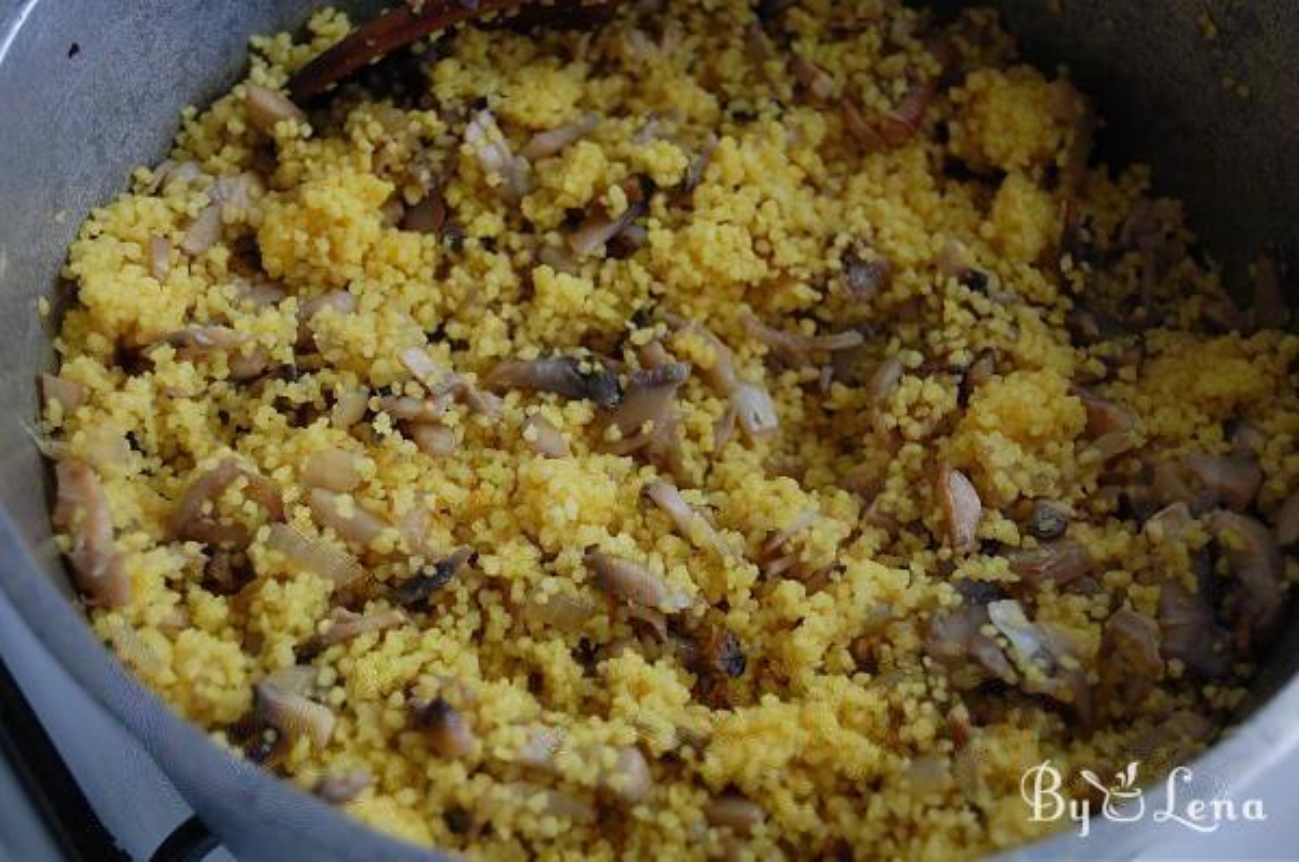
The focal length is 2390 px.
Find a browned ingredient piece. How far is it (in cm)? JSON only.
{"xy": [89, 536], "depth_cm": 45.7}
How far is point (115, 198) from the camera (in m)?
0.52
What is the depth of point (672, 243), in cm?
52.1
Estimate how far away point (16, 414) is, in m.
0.47
